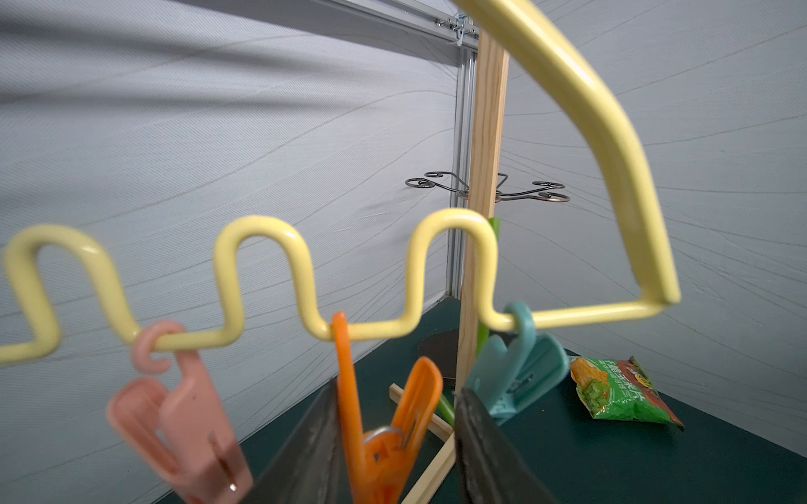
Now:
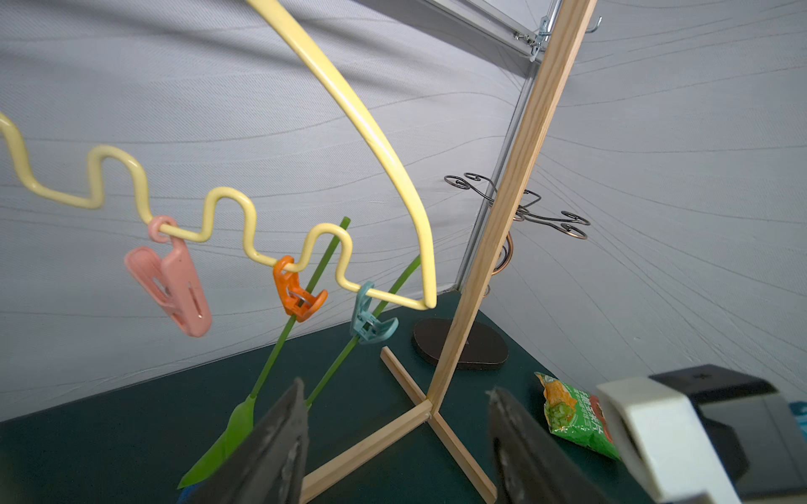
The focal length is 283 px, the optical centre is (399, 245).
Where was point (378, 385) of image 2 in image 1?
hidden
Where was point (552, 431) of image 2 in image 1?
[594, 416]
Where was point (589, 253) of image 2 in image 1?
[570, 216]
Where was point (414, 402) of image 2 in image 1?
[441, 439]
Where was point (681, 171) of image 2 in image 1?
[633, 110]
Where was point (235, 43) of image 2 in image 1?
[121, 93]
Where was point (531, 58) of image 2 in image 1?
[458, 43]
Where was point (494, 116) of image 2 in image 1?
[438, 110]
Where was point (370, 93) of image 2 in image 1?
[302, 116]
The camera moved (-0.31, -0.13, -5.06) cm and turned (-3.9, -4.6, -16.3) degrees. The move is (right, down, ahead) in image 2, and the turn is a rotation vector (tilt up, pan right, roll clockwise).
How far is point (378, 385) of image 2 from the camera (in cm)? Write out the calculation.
In image 1: hidden, so can't triangulate
Estimated depth ≈ 49.7 cm
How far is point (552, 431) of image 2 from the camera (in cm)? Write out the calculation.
In image 1: (594, 416)
Lens distortion: small, but non-square pixels can throw off triangulation
Estimated depth ≈ 47.2 cm
